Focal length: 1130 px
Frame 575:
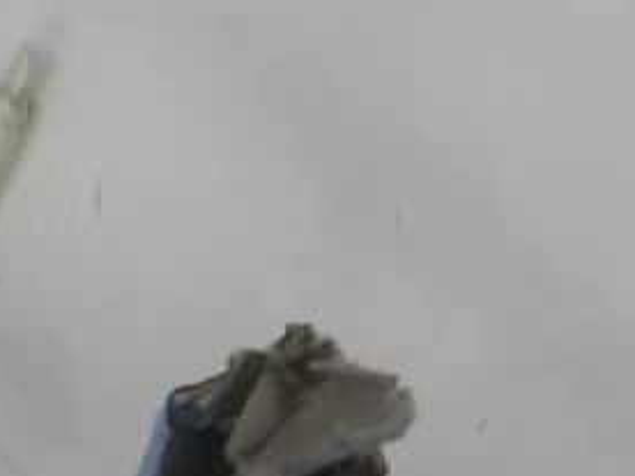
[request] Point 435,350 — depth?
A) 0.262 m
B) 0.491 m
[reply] A
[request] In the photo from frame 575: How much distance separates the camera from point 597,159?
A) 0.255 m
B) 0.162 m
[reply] A
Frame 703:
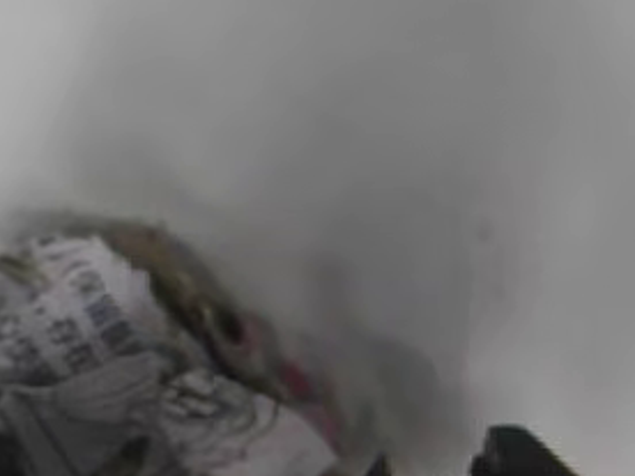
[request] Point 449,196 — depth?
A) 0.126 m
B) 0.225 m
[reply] A
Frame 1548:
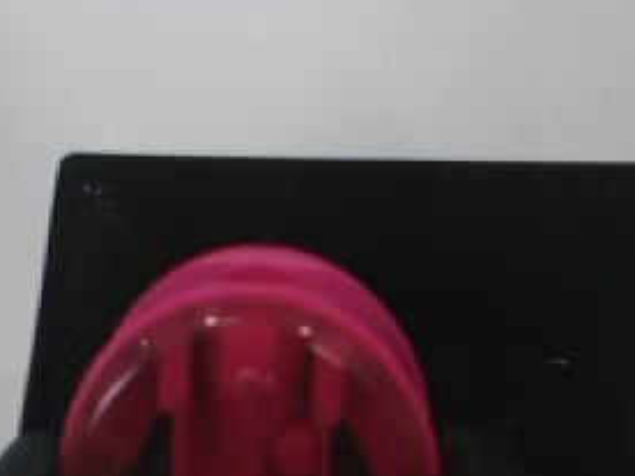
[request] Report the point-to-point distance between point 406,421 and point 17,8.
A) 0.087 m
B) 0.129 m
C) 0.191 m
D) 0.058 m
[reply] C
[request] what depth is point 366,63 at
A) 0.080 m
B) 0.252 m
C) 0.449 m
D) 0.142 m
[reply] B
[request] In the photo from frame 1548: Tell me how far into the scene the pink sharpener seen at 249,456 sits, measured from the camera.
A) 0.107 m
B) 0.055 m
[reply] A
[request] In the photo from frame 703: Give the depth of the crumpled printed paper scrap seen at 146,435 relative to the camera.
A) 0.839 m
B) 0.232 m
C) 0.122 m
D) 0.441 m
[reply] C
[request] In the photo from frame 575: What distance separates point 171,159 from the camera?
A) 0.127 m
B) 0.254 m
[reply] B
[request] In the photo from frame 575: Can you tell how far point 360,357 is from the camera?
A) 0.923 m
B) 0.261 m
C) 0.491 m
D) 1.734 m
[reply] B
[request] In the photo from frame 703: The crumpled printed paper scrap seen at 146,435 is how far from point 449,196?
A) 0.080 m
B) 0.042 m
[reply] B
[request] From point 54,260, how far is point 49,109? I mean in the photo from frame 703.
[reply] 0.017 m.
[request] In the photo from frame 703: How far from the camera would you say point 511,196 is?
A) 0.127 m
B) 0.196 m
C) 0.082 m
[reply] A
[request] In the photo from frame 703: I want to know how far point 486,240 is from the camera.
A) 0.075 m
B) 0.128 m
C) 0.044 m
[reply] B
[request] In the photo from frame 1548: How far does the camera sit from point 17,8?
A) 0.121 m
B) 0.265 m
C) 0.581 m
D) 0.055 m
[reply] B
